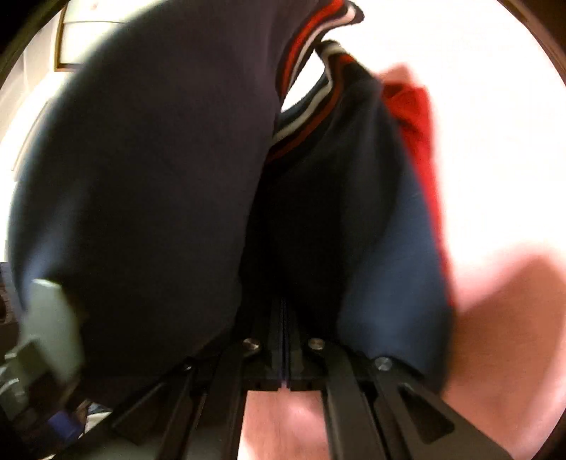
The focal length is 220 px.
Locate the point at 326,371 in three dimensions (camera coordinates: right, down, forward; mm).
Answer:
(15, 45, 66)

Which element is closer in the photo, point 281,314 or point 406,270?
point 406,270

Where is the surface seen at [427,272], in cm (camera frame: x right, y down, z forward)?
(5.3, 1.1, 6.6)

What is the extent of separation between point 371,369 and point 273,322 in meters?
0.050

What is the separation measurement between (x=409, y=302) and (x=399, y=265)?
1.5 centimetres

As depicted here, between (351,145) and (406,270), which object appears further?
(351,145)

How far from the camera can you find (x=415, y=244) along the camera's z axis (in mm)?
70

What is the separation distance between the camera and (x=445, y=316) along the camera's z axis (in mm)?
59

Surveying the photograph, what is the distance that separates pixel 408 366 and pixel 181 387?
0.084 metres

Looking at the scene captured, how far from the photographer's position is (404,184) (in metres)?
0.073

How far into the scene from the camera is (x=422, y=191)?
6.8 centimetres

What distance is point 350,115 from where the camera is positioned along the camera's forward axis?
0.317 ft

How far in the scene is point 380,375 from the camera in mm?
61

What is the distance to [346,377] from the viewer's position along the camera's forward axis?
60 mm

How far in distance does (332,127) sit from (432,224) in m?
0.077

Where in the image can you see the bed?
(495, 301)

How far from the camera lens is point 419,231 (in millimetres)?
69
